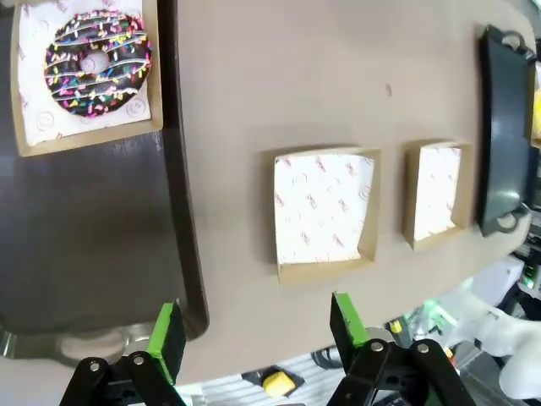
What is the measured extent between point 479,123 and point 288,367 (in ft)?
2.029

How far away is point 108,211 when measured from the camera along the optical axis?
27.0 centimetres

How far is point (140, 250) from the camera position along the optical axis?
29.1 centimetres

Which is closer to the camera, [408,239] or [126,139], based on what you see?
[126,139]

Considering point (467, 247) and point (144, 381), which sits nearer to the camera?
point (144, 381)

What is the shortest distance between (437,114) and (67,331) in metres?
0.569

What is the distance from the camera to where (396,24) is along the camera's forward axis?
329 millimetres

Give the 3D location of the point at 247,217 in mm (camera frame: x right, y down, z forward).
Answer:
(-19, 9, 328)

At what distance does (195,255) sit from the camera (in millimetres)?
286

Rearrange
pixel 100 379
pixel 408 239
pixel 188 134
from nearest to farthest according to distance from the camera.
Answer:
pixel 100 379 < pixel 188 134 < pixel 408 239

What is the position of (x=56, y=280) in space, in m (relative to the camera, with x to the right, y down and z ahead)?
(-0.220, 0.075, 0.265)

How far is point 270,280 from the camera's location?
0.358 m

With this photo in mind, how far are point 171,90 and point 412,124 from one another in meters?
0.315

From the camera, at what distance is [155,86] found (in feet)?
0.759

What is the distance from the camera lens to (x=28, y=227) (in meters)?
0.242

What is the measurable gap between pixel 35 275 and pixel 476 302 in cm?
93.8

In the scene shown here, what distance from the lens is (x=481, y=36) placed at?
0.390 meters

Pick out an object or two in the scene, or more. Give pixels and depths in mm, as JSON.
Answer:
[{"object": "brown tray", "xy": [84, 229], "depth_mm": 265}, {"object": "sprinkled dark donut", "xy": [98, 61], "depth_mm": 200}, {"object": "black tray", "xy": [502, 135], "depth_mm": 427}]
